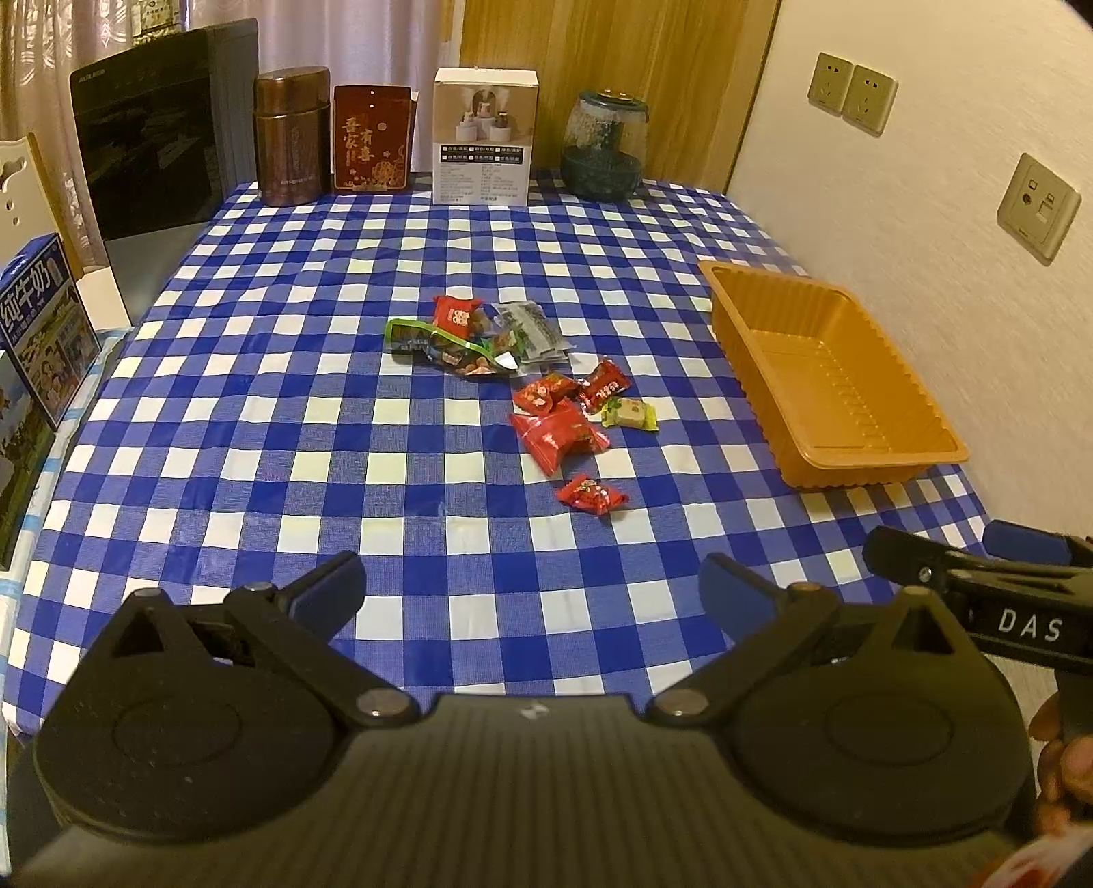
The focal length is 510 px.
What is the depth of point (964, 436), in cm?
42.2
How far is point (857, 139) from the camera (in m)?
0.52
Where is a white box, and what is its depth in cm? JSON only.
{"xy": [483, 109], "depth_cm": 56.6}
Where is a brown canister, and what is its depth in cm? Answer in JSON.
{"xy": [290, 97], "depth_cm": 51.8}
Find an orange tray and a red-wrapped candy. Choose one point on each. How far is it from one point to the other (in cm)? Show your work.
Orange tray: at (844, 414), depth ≈ 45.5 cm
Red-wrapped candy: at (586, 494), depth ≈ 34.2 cm
Gap across the image ≈ 29.2 cm
Depth gap = 45.5 - 34.2 = 11.3 cm
Total distance = √(gap across the image² + depth gap²) = √(29.2² + 11.3²) = 31.3 cm
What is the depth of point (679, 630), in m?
0.29
